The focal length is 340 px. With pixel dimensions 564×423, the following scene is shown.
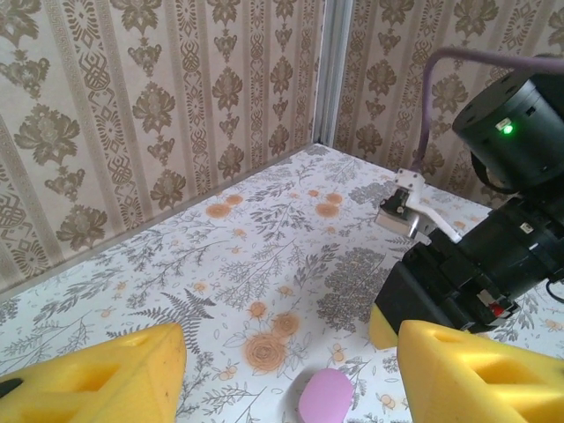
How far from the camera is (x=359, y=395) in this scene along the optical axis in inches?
13.02

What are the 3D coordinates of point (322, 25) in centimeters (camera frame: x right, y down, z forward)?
(7.7, -38.6, 70.8)

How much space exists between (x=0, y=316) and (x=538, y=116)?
1.744ft

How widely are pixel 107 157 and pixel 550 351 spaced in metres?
0.596

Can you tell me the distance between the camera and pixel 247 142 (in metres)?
0.678

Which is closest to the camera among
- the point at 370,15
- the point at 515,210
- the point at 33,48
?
the point at 515,210

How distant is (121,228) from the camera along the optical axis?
1.739 ft

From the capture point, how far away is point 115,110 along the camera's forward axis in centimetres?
45.2

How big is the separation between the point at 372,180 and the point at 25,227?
561 millimetres

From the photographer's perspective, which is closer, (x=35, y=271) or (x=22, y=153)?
(x=22, y=153)

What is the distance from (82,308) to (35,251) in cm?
11.9

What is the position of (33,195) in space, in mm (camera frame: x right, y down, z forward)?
(-308, -21, 416)

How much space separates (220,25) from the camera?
0.523 meters

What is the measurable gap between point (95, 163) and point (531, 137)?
0.478 metres

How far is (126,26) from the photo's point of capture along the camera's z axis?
0.421 meters

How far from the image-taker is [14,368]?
1.098 feet

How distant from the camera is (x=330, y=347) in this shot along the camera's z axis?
14.62 inches

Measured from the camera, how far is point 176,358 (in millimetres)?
86

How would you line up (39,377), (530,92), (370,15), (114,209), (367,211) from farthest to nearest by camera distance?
(370,15) > (367,211) > (114,209) > (530,92) > (39,377)

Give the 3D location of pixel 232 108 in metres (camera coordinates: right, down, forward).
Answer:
(-0.094, -0.184, 0.610)

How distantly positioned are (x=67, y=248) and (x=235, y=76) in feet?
1.229

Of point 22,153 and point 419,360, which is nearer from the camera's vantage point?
point 419,360

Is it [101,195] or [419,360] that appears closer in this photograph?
[419,360]
